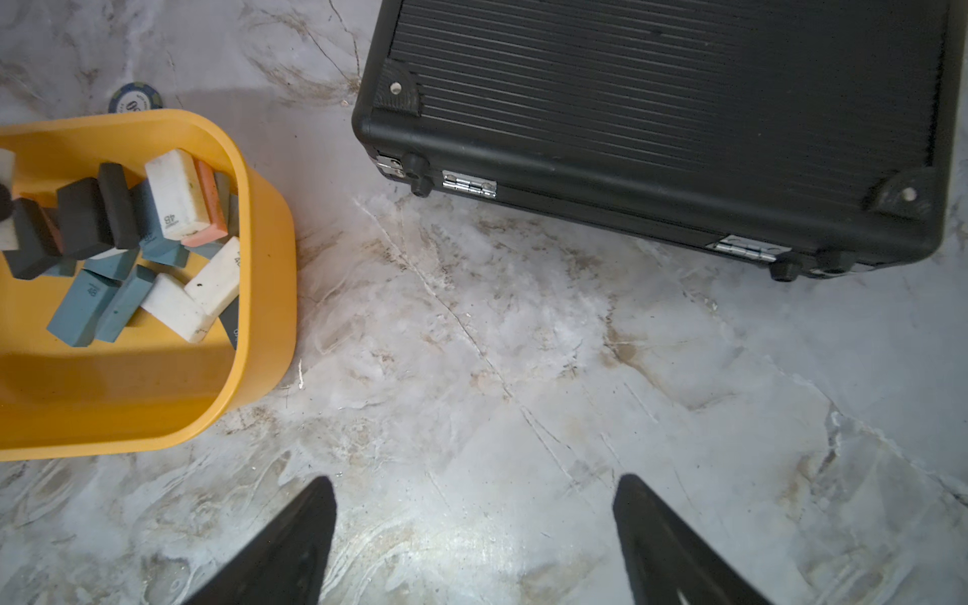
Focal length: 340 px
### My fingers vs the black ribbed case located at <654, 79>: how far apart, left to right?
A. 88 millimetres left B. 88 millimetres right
B

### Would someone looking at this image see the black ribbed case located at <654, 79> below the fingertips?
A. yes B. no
B

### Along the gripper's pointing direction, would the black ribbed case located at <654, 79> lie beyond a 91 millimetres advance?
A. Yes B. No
A

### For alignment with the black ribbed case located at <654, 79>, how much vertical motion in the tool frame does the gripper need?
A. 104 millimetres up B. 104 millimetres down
A

